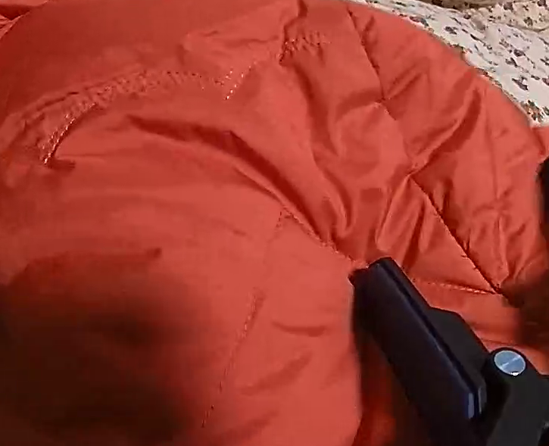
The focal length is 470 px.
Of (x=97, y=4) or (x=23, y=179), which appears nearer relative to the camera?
(x=23, y=179)

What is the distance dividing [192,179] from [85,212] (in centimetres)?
2.5

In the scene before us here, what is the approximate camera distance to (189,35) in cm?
11.9

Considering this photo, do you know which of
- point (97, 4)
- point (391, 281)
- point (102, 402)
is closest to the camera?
point (102, 402)

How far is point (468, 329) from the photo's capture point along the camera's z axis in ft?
0.29

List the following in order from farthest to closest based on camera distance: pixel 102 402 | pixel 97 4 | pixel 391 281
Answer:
pixel 97 4, pixel 391 281, pixel 102 402

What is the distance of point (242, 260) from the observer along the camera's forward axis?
9.9cm

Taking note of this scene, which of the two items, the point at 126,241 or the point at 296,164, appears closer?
the point at 126,241

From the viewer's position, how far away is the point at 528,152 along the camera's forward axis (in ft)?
0.50

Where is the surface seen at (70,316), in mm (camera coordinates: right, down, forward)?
(-39, 20, 86)

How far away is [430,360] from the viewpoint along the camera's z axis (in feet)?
0.28

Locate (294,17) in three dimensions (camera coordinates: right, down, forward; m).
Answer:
(0.008, -0.062, 0.133)

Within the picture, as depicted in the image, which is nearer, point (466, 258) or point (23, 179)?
point (23, 179)

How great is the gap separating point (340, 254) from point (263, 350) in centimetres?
3.4

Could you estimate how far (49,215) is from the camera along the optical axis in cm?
9.5

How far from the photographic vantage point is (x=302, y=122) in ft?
0.40

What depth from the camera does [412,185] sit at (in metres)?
0.13

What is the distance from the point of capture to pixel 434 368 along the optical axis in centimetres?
8.5

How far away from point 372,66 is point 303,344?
0.08 meters

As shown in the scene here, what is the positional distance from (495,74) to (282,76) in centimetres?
38.4

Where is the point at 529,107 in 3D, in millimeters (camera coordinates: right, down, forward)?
(247, -94, 387)

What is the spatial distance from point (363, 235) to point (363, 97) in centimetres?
3.8
